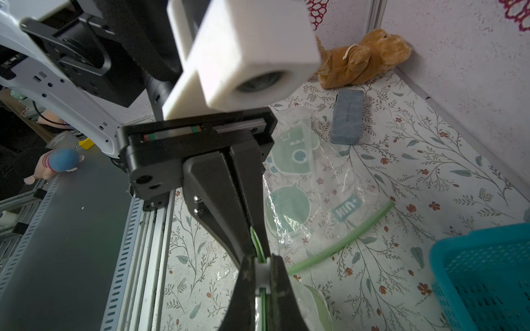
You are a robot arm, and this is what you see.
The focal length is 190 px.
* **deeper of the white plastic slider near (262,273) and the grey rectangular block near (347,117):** The grey rectangular block
